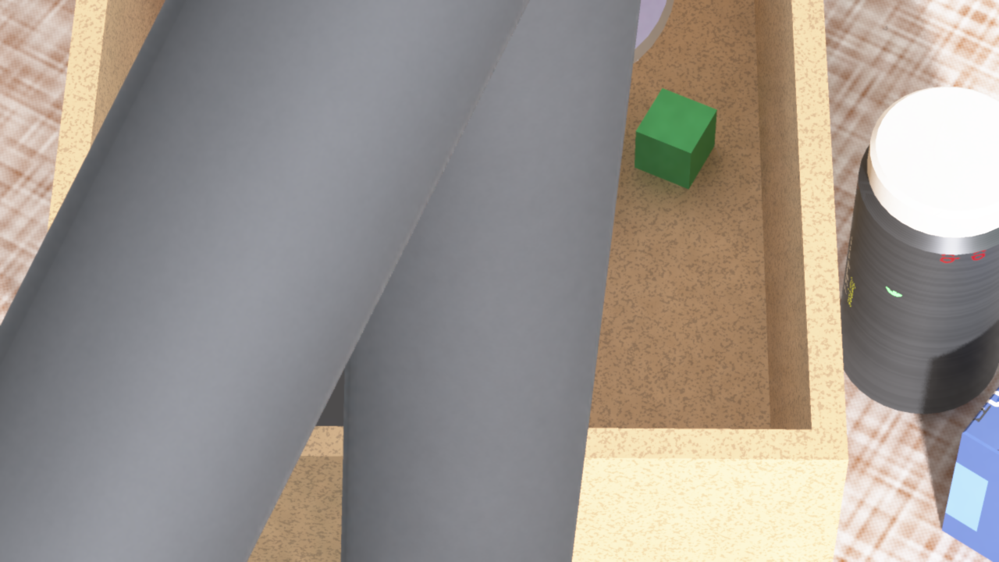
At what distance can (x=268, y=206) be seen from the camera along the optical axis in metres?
0.506

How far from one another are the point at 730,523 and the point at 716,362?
19.1cm

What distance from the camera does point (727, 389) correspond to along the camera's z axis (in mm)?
1159

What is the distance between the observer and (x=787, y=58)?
106.9 cm

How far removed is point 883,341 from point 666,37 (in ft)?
0.652

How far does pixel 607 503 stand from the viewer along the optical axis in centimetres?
97.2

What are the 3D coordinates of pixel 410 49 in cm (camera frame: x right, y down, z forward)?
(-1.5, -3.9, 51.1)

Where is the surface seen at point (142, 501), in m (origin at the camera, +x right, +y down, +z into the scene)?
(-0.059, 0.037, 0.504)

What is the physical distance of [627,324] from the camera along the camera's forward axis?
3.860 feet

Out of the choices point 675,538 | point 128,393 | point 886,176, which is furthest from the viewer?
point 886,176

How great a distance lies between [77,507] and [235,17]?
0.086 meters

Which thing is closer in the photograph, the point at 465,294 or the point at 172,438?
the point at 172,438

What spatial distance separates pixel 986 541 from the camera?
43.69 inches

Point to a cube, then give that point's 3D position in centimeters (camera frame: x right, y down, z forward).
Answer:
[675,138], at (7.0, -5.6, 119.7)

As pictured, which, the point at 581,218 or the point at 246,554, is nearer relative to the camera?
the point at 246,554

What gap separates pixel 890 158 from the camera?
1.060 metres

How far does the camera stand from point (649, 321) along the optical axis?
3.862 feet

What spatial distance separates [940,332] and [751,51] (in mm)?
196
